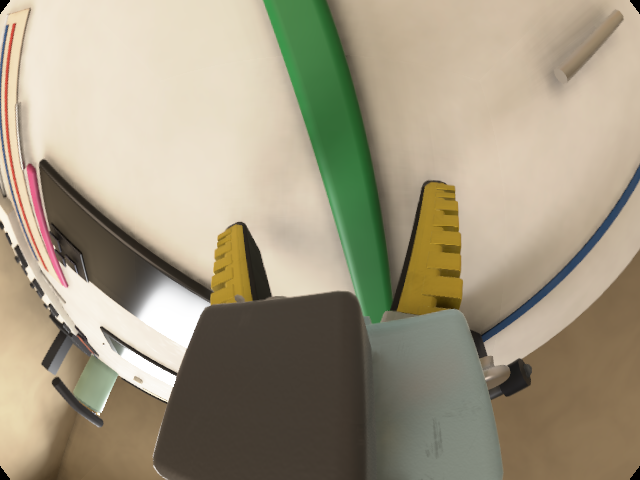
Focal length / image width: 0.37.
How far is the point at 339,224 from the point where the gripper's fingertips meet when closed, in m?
0.01

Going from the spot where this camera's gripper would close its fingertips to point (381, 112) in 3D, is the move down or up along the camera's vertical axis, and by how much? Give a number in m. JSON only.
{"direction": "up", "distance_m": 0.065}

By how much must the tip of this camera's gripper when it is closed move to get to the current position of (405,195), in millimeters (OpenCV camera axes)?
(52, -19, 14)

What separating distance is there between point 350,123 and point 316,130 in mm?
19

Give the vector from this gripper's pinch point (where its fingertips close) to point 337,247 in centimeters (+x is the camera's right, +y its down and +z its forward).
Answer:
(0.6, 1.8, 4.7)

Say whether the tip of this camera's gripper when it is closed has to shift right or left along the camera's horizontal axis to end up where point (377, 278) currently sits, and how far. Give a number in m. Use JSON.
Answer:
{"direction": "right", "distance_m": 0.037}

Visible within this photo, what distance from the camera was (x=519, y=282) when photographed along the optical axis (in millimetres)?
196

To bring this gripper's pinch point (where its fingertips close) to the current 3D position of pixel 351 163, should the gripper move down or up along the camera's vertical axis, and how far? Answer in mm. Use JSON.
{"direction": "up", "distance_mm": 32}

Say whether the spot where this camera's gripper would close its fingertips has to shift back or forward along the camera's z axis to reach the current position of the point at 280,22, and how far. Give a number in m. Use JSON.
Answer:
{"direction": "back", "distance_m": 0.058}

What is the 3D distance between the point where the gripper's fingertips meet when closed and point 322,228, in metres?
0.04

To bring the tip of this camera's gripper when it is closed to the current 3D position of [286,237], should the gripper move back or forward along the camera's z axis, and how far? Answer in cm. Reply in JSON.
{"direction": "forward", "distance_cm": 4.6}

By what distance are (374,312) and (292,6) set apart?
236 mm

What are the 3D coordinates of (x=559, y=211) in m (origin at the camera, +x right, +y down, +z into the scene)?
(0.227, -0.027, 0.140)

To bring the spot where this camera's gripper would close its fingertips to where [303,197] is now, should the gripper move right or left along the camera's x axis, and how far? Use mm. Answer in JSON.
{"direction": "left", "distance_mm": 20}

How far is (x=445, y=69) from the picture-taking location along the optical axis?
0.10 meters

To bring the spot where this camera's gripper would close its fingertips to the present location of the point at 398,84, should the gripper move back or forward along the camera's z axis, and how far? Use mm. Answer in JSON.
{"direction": "back", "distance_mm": 29}

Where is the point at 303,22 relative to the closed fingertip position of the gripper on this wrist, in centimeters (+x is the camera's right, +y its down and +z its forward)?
(-1.7, -9.8, -5.9)

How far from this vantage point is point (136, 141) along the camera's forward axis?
14.3 centimetres

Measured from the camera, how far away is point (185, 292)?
0.745 feet
